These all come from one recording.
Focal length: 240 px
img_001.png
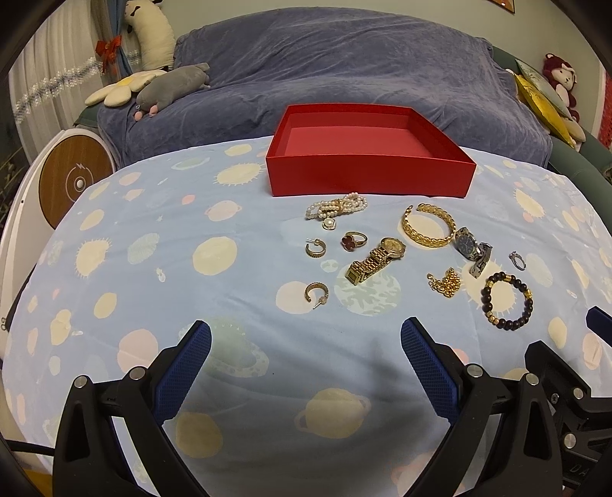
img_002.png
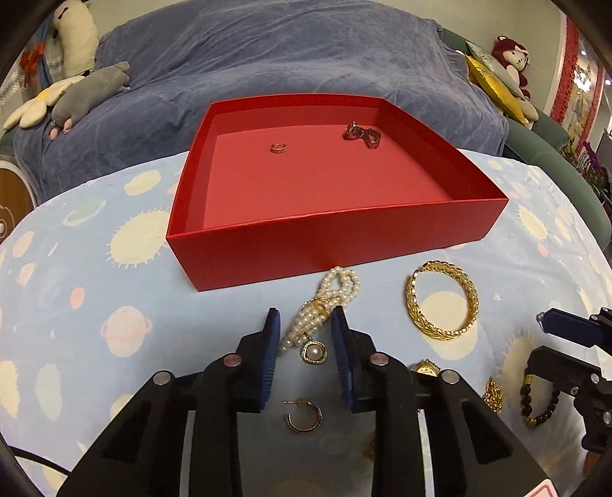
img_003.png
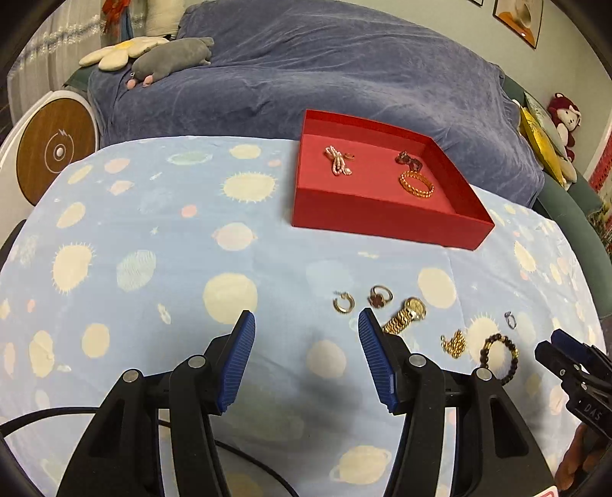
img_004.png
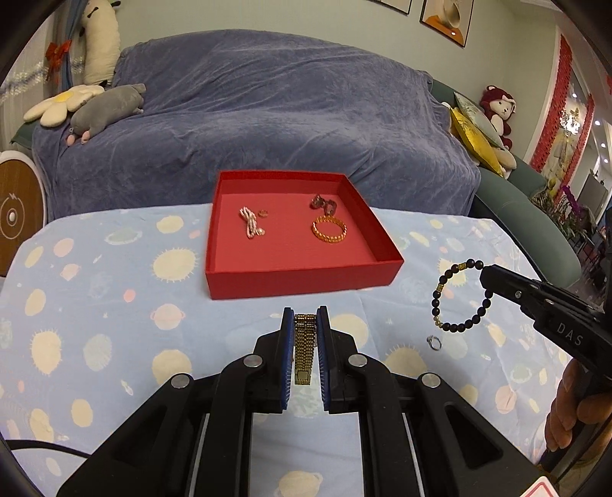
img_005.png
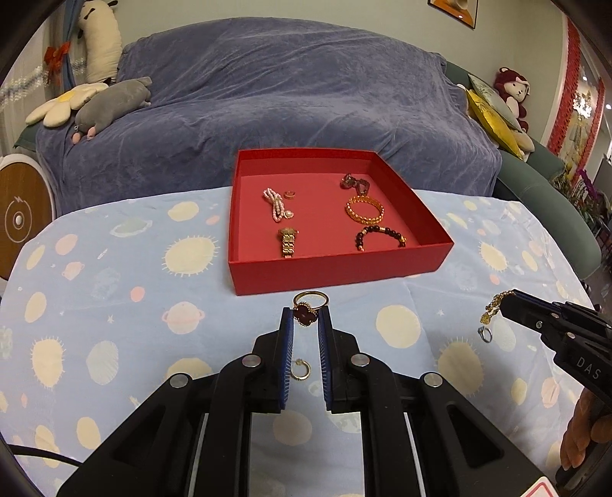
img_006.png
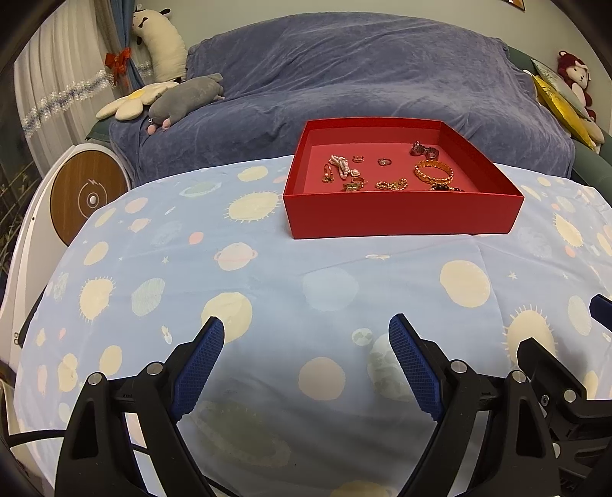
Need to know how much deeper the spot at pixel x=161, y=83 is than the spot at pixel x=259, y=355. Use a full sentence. The depth of the spot at pixel x=161, y=83 exceeds that of the spot at pixel x=259, y=355 by 71.7 cm.
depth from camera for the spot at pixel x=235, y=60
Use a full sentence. Relative to the camera, the spot at pixel x=235, y=60 sits at a depth of 98.8 cm.
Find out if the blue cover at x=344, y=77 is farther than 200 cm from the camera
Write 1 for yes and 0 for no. 0
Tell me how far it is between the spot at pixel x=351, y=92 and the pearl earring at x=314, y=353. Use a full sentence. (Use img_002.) A string stretched from the spot at pixel x=351, y=92 to the pearl earring at x=314, y=353 would measure 75.6 cm.
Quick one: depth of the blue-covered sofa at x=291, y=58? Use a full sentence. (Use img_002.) The blue-covered sofa at x=291, y=58 is at a depth of 72.4 cm.
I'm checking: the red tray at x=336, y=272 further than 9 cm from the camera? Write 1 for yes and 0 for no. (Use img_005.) 1
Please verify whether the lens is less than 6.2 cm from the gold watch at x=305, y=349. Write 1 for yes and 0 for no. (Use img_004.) 0
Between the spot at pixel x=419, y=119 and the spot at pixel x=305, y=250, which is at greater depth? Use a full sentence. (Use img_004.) Comparing how far the spot at pixel x=419, y=119 and the spot at pixel x=305, y=250 are from the camera, the farther is the spot at pixel x=419, y=119.
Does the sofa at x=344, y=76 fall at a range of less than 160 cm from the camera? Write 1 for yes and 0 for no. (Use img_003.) 1
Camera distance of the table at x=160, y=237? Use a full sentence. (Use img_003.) The table at x=160, y=237 has a depth from the camera of 20.8 cm.
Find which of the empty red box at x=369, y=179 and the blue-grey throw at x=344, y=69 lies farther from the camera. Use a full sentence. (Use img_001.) Of the two, the empty red box at x=369, y=179 and the blue-grey throw at x=344, y=69, the farther is the blue-grey throw.
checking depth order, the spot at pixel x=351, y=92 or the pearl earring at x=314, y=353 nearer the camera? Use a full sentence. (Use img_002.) Comparing the spot at pixel x=351, y=92 with the pearl earring at x=314, y=353, the nearer to the camera is the pearl earring at x=314, y=353.
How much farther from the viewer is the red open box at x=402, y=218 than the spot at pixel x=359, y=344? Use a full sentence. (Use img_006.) The distance from the camera to the red open box at x=402, y=218 exceeds that to the spot at pixel x=359, y=344 by 4.7 cm.
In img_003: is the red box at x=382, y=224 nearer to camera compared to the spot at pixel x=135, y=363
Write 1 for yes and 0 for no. 0
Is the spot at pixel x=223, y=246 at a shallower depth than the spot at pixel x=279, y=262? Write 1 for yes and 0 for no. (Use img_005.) 0
